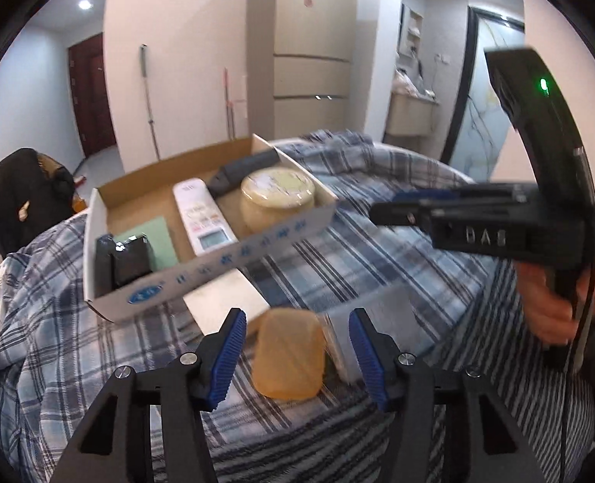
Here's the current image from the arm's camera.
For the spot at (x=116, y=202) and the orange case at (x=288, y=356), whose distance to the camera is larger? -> It's the spot at (x=116, y=202).
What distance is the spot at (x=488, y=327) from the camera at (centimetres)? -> 13.9 cm from the camera.
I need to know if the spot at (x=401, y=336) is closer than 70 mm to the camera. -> no
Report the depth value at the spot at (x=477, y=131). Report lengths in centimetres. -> About 169.4 cm.
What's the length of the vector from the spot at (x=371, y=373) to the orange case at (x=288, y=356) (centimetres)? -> ~7.2 cm
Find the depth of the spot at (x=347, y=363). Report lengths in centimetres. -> It's 12.9 cm away.
